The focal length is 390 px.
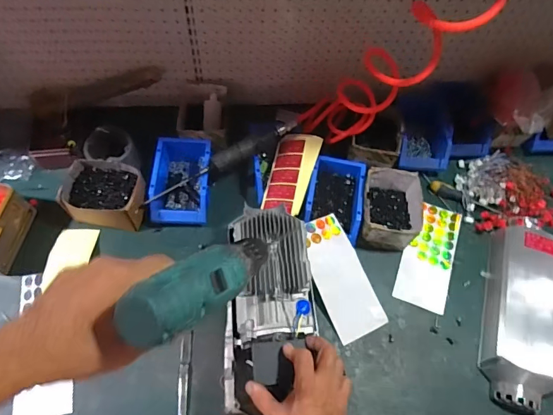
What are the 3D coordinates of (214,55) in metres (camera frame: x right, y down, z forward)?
(-0.137, -0.336, 0.876)

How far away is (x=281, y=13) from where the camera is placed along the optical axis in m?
0.80

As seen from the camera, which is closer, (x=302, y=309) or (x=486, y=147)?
(x=302, y=309)

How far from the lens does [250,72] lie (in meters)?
0.91

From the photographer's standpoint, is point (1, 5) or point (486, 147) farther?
point (486, 147)

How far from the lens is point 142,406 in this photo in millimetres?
662

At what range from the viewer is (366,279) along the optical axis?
79.8 centimetres

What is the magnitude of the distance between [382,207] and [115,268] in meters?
0.68

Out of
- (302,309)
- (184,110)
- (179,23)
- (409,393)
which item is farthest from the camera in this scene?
(184,110)

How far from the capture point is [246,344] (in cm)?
61.5

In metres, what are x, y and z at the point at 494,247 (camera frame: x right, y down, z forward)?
(0.473, 0.086, 0.853)

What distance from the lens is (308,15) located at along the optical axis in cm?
80.6

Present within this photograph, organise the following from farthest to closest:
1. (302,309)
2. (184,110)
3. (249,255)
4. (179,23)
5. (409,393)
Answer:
(184,110)
(179,23)
(409,393)
(302,309)
(249,255)

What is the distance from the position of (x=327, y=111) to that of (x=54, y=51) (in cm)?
59.2

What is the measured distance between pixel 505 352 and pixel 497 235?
10.43 inches

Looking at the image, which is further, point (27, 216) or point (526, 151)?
point (526, 151)

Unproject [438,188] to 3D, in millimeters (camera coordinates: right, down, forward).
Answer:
(376, -43, 913)

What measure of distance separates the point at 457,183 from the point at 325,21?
0.48 metres

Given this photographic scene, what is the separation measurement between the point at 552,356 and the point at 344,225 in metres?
0.44

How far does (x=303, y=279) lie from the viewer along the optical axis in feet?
2.07

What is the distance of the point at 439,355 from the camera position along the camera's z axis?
0.76 meters

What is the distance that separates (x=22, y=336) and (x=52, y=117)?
0.80 m

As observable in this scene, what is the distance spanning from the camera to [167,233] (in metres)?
0.85
